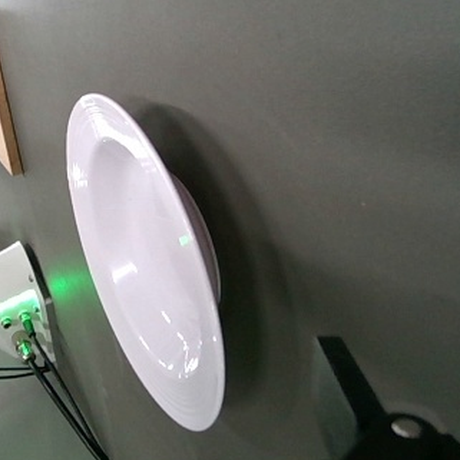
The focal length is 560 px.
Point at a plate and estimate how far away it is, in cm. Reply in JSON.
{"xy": [144, 274], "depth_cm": 40.1}
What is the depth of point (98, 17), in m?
0.39
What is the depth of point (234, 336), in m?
0.33
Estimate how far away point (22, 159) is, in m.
0.78
